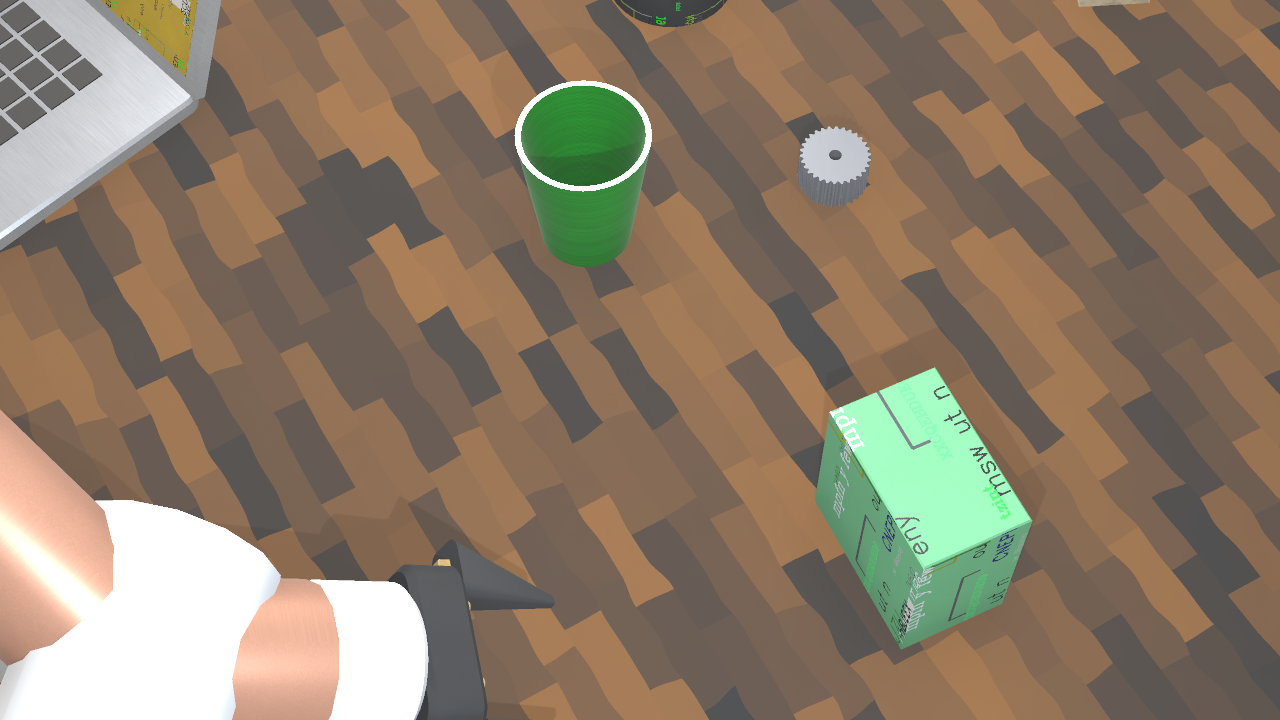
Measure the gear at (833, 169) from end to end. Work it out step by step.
Real span ≈ 4.0 cm
Edges: (828, 203), (839, 129)
Span in the image = sqrt((839 - 828)^2 + (203 - 129)^2) = 75 px
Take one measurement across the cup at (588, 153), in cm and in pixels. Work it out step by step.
Real span ≈ 9.6 cm
Edges: (568, 82), (617, 255)
Span in the image = sqrt((617 - 568)^2 + (255 - 82)^2) = 180 px
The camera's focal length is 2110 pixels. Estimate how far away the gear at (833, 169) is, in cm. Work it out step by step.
Distance from the camera = focal length * real span / span in the image = 2110 * 4.0 / 75 = 112.5 cm
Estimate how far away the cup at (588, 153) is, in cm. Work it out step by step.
Distance from the camera = focal length * real span / span in the image = 2110 * 9.6 / 180 = 112.5 cm
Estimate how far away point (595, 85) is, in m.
1.077
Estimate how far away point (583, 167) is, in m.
1.125
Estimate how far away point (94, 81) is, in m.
1.168
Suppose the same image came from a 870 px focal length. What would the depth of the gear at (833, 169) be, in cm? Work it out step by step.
Distance from the camera = focal length * real span / span in the image = 870 * 4.0 / 75 = 46.4 cm
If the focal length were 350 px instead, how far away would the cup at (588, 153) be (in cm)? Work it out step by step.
Distance from the camera = focal length * real span / span in the image = 350 * 9.6 / 180 = 18.7 cm
